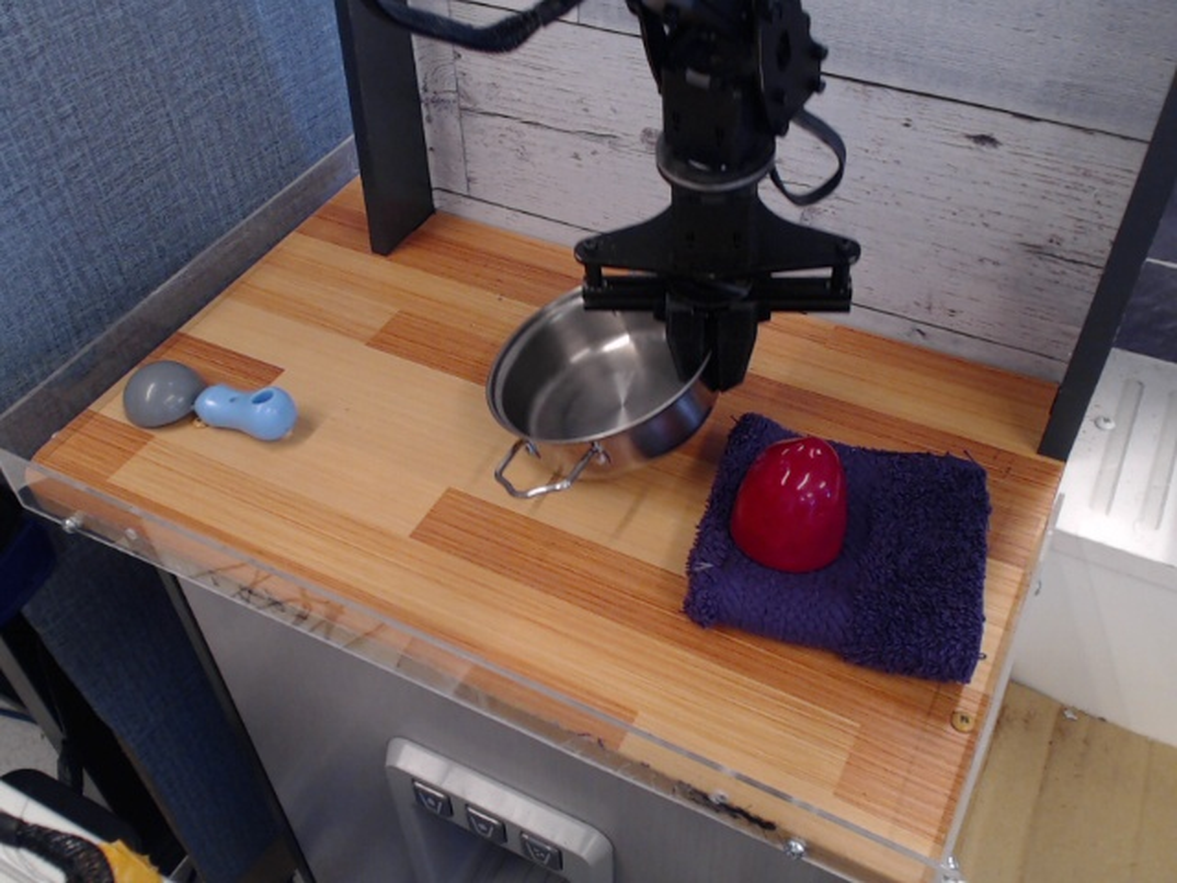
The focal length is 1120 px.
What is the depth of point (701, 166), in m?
0.37
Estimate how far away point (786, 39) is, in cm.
33.6
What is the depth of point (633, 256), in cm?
41.0
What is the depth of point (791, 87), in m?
0.35
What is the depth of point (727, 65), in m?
0.34
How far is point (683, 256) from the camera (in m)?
0.40
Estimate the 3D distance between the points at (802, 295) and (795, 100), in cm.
8.2
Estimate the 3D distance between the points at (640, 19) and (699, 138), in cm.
4.2
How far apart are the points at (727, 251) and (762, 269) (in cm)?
1.6
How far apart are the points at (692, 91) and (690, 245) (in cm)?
6.2
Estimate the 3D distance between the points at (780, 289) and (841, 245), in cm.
2.8
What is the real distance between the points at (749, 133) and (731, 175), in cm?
1.5
